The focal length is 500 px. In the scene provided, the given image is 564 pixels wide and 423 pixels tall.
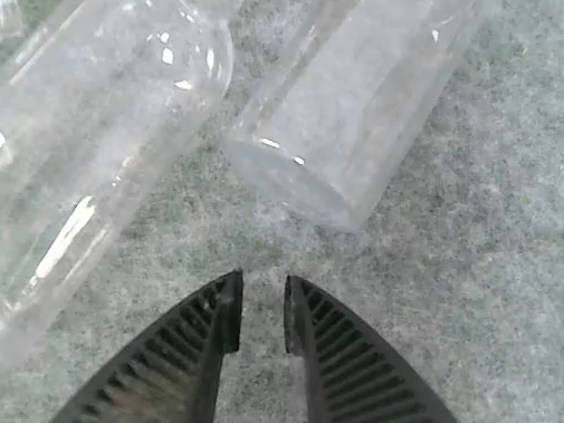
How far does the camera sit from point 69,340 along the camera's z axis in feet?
0.436

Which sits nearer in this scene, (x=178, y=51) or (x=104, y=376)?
(x=104, y=376)

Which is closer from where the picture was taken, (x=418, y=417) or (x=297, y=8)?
(x=418, y=417)

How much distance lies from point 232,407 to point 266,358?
0.050 feet

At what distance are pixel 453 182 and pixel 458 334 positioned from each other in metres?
0.046

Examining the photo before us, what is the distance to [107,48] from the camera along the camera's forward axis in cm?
14.3

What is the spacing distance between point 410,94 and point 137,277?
0.320 ft

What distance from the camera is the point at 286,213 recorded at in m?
0.145

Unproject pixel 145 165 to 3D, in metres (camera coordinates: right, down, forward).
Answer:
(-0.038, -0.013, 0.141)

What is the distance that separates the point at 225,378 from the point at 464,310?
0.240 ft

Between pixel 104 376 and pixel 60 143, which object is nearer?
pixel 104 376

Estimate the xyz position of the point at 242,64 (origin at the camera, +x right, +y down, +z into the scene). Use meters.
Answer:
(-0.012, -0.044, 0.149)

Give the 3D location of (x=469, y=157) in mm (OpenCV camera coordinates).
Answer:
(59, -17, 156)

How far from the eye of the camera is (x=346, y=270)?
146 mm

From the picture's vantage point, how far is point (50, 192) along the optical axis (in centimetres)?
13.7

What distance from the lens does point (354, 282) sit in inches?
5.75

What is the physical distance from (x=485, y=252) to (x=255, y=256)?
71 mm

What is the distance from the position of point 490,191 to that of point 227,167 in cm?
8.2

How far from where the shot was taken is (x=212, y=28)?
14.9 centimetres

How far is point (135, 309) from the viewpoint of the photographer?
13.6 cm

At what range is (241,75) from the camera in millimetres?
149
